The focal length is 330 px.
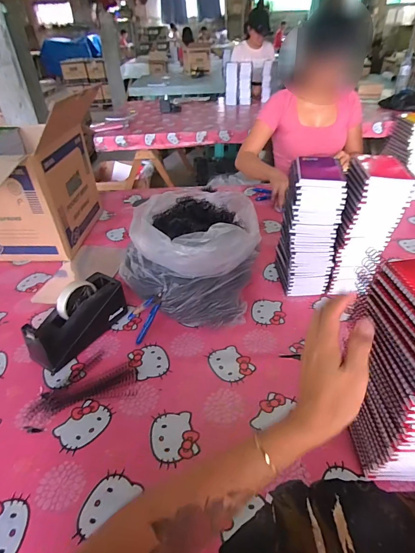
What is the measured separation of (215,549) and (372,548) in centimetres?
19.5

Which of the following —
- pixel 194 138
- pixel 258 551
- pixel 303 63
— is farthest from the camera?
pixel 194 138

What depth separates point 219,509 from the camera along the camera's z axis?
313 millimetres

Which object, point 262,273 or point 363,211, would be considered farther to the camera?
point 262,273

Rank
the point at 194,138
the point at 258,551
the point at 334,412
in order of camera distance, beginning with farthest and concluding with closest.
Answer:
the point at 194,138
the point at 258,551
the point at 334,412

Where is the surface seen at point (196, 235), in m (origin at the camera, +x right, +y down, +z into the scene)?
(-0.023, -0.084, 0.673)

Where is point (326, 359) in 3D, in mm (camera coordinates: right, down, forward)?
(122, 86, 338)

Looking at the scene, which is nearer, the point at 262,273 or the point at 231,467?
the point at 231,467

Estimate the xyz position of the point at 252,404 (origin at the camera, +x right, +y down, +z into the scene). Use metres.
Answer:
(0.078, 0.223, 0.571)

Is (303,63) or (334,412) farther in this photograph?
(303,63)

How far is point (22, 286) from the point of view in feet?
2.876

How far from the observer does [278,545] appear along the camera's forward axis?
1.358ft

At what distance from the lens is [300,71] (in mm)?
1239

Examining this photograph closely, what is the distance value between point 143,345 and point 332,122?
3.900 ft

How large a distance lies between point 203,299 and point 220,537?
40.3 cm

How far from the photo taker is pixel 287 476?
0.479m

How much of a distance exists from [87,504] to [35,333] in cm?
29.9

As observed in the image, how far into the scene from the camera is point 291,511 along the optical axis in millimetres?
443

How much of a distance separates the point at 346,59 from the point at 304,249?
964 mm

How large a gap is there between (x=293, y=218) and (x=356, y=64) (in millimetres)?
977

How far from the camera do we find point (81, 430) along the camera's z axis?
1.788 ft

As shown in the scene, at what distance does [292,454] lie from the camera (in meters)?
0.323

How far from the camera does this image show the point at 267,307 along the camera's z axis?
763 mm
